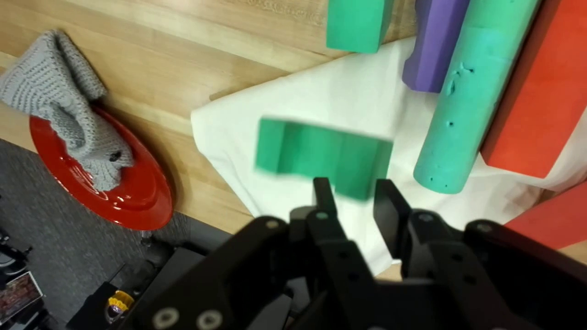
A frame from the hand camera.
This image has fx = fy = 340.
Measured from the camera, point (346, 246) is 10 cm away.
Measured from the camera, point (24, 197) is 288 cm away.
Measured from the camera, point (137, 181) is 54 cm away.
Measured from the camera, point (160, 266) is 236 cm away.
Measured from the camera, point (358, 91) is 30 cm away.
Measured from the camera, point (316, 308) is 8 cm away.
